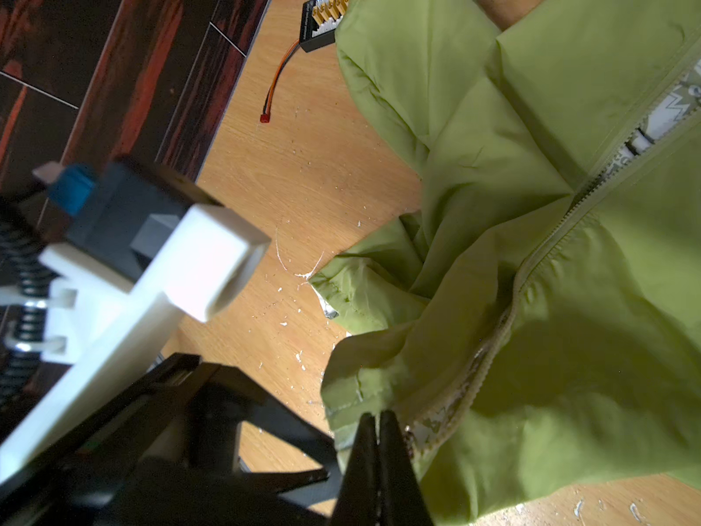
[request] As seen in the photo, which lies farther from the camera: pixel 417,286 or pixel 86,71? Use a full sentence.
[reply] In this photo, of pixel 417,286 and pixel 86,71, the more distant one is pixel 86,71.
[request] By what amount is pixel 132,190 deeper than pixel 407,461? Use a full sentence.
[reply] The distance from the camera to pixel 132,190 minus the distance to pixel 407,461 comes out to 0.9in.
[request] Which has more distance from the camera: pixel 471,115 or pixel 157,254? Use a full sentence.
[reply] Given pixel 157,254 and pixel 471,115, the farther one from the lens is pixel 471,115.
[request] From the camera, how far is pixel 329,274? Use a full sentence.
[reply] Pixel 329,274 has a depth from the camera of 14.2in.
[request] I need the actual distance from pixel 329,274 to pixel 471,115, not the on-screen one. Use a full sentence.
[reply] The segment joining pixel 329,274 and pixel 471,115 has a length of 8.6in.
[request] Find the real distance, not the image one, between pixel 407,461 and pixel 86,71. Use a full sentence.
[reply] From pixel 407,461 to pixel 86,71 it is 25.6in.
